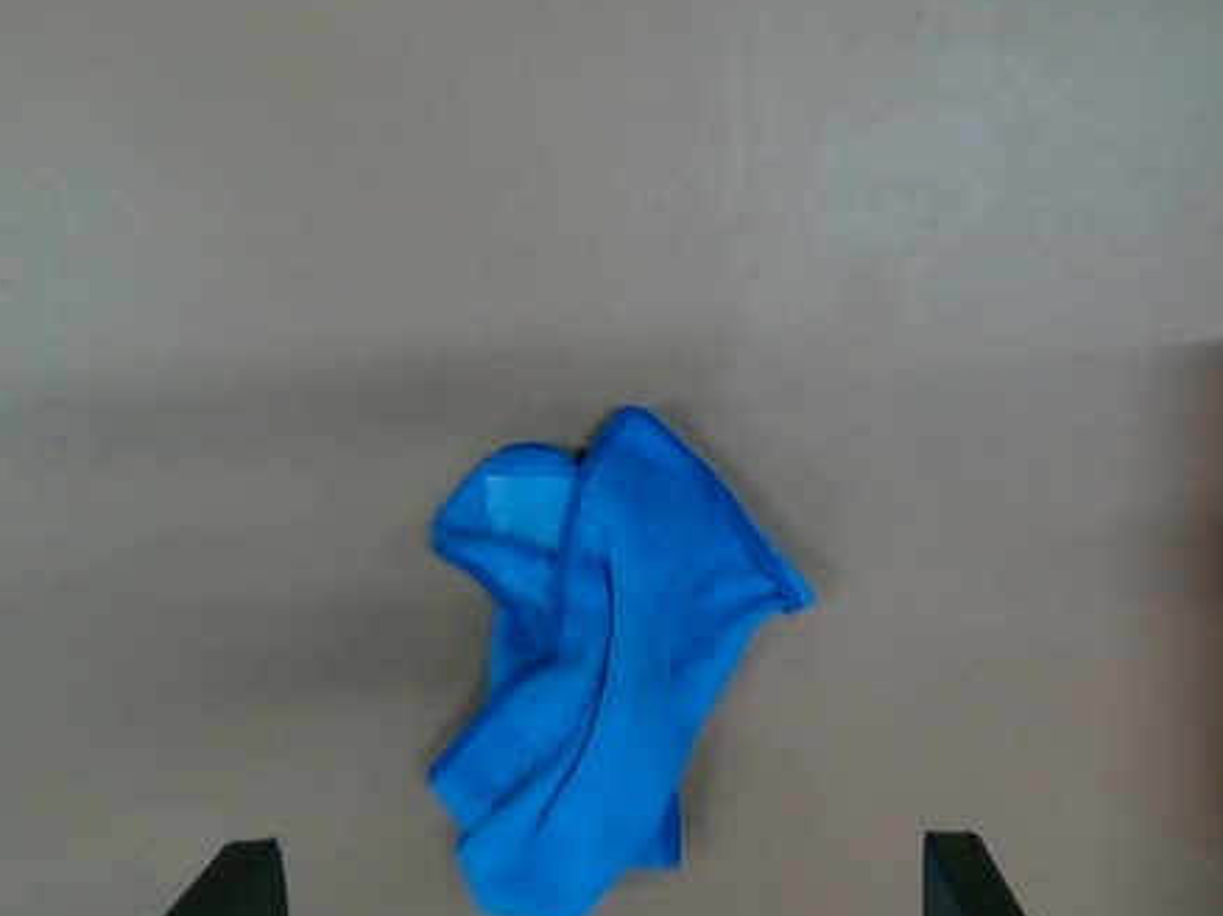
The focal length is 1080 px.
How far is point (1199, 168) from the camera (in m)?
0.368
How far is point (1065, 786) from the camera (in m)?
0.409
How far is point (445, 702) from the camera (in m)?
0.409
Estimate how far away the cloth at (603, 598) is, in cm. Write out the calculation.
True size: about 17.3 cm
Edge pixels: (464, 875), (683, 441)
Size in pixels = sqrt((683 - 464)^2 + (875 - 441)^2) = 486 px
Distance from the camera = focal length * true size / size in pixels = 1080 * 17.3 / 486 = 38.4 cm
